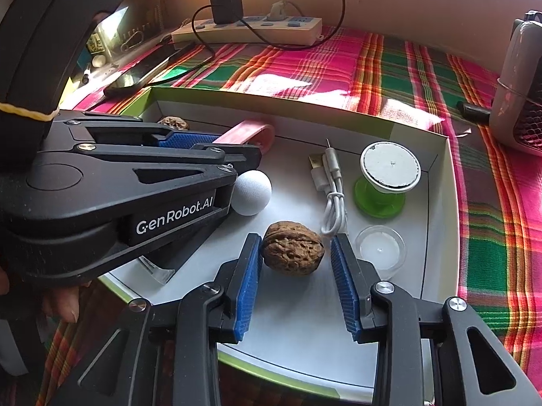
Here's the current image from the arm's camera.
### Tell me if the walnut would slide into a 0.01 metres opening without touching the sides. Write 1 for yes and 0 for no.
0

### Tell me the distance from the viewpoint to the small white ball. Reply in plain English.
The range from the camera to the small white ball is 0.132 metres.

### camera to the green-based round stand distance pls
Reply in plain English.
The green-based round stand is at a depth of 0.121 metres.

